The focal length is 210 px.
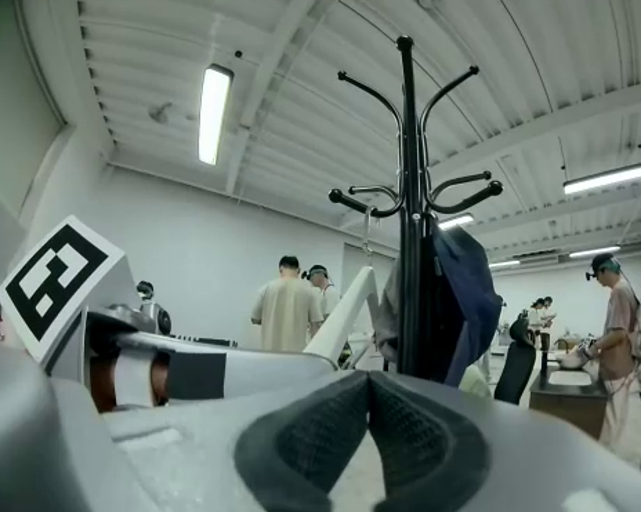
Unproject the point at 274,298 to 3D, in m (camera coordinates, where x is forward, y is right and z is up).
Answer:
(1.907, -0.428, -0.385)

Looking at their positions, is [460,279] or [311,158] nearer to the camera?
[460,279]

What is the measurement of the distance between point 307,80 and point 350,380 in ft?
7.16

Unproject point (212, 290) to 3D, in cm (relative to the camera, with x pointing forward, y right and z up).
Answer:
(319.3, -171.0, -51.6)

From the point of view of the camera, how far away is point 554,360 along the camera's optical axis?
856 millimetres

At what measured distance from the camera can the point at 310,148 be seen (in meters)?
2.43

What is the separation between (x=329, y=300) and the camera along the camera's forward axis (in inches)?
86.25

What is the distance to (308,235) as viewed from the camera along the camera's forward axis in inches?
157.77

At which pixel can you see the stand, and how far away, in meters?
(409, 191), 0.312 meters

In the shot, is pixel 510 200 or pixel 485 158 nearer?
pixel 485 158

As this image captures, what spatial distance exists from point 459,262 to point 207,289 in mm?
3554

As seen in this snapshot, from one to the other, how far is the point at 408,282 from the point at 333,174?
2832mm

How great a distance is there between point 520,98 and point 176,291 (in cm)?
470.3

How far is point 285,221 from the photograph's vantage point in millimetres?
3868

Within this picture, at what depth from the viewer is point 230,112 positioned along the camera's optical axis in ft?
6.46

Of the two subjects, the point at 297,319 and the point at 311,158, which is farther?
the point at 311,158

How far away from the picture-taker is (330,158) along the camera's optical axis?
2533mm

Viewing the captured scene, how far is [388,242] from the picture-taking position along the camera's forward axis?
4143 millimetres
